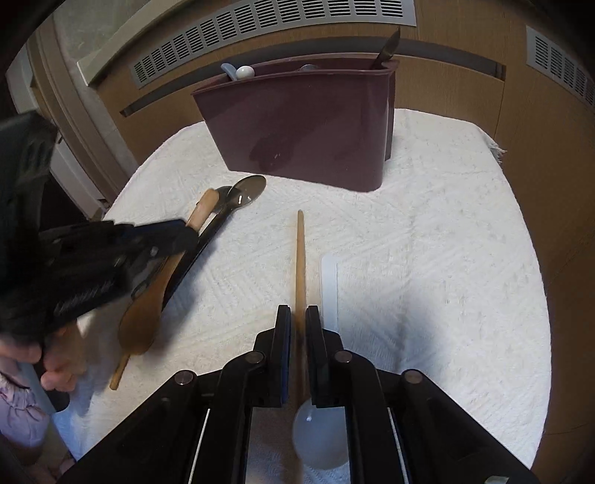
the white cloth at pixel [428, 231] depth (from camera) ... 0.150 meters.
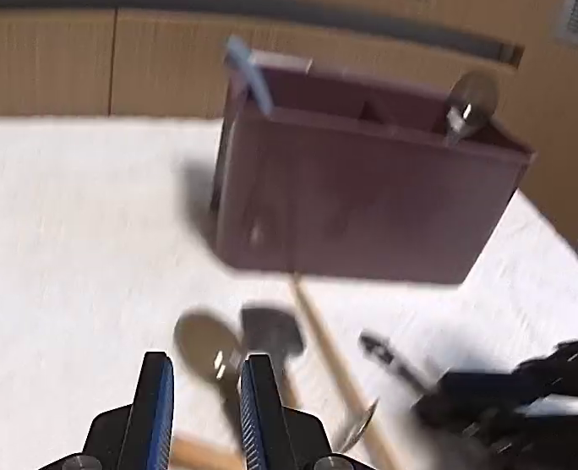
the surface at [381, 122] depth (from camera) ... 0.310 meters.
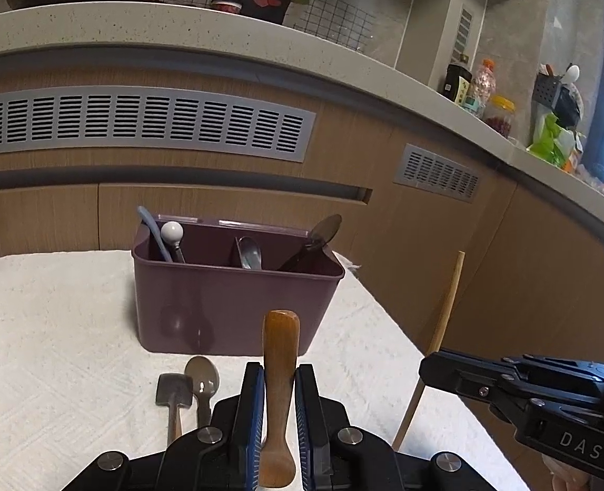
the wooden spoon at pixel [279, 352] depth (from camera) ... 0.114 meters.
